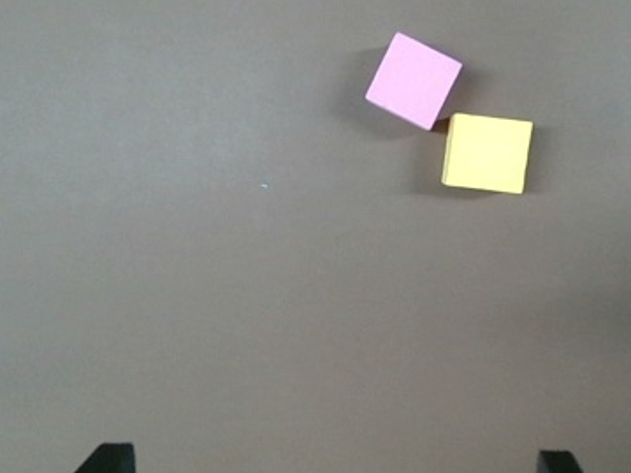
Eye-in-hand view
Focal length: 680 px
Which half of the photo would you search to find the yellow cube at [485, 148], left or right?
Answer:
right
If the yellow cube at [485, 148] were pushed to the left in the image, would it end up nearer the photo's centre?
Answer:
yes
